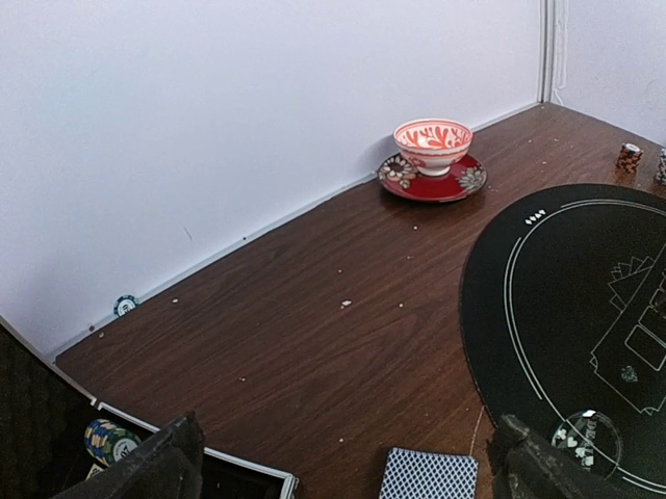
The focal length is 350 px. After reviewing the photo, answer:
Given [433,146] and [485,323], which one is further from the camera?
[433,146]

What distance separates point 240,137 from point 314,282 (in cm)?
20.9

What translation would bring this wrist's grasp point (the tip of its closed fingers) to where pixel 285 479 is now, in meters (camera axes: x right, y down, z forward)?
(-0.039, 0.095, 0.109)

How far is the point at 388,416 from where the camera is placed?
25.7 centimetres

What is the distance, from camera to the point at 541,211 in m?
0.405

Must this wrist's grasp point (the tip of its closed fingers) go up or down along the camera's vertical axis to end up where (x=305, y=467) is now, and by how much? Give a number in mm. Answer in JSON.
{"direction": "down", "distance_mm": 105}

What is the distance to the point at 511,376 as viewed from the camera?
0.847 ft

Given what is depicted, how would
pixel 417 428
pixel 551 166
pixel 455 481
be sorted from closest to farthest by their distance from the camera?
pixel 455 481
pixel 417 428
pixel 551 166

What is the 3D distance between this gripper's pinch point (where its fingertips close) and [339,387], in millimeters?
199

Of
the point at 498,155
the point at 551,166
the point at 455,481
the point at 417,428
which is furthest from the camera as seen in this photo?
the point at 498,155

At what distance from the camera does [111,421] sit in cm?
24.4

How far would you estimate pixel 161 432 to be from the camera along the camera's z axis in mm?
77

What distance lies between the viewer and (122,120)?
1.053 feet

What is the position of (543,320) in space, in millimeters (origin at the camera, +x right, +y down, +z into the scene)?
(190, 57, 290)

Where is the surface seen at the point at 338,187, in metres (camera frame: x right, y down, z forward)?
(-0.005, -0.112, 0.537)

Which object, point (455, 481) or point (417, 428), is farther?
point (417, 428)

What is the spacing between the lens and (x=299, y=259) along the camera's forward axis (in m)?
0.415

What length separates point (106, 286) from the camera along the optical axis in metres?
0.398

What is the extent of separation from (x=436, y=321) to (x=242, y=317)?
0.651ft

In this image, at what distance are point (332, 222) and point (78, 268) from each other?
34.5 cm

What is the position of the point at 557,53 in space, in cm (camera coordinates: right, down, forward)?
(53.2, -51.0, 64.9)

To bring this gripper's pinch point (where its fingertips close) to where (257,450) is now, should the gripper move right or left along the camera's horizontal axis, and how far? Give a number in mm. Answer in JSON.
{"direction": "left", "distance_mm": 69}

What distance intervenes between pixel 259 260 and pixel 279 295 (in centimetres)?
7.2

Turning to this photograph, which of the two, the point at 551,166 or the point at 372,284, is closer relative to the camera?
the point at 372,284

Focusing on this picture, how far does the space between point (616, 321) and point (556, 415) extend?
0.125m

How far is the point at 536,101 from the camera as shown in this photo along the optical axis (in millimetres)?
746

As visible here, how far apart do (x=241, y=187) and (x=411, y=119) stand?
307 mm
